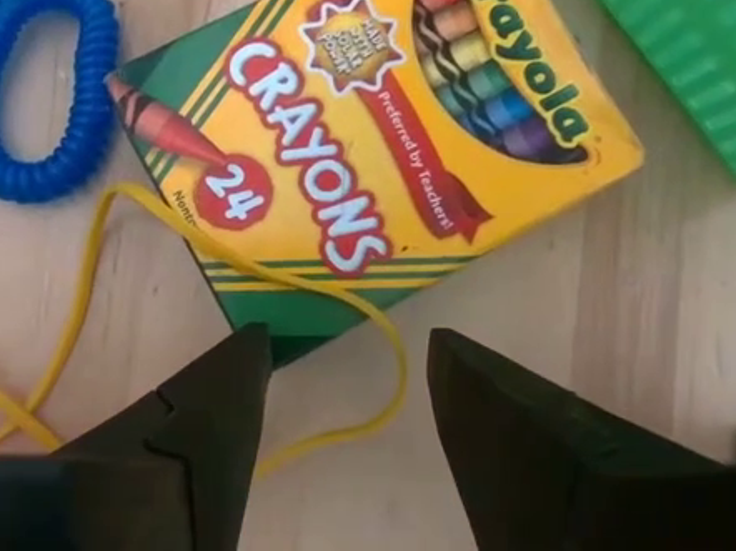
> With depth held fixed, what translation aligns the gripper with the green tray near (730, 17)? A rough figure will do. Write numbers in words.
right eight centimetres and up six centimetres
> find the forward offset of the green tray near (730, 17) from the fingertips along the gripper's axis
A rough figure will do. Write numbers in words.
three centimetres
> aligned with the crayon box near (378, 120) within 2 centimetres?
no
